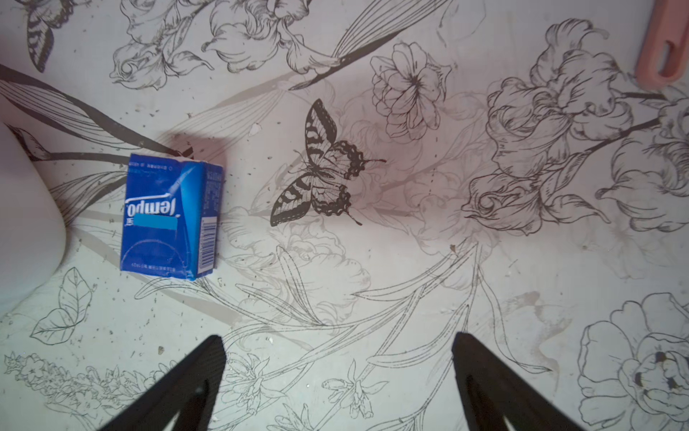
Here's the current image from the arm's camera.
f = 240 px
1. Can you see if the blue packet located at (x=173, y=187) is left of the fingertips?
yes
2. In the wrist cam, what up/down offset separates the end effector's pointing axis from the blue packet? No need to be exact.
up: 0.03 metres
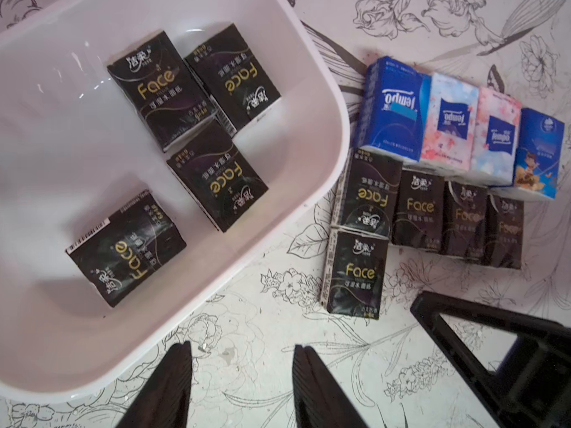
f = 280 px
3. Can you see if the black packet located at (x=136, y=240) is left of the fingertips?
yes
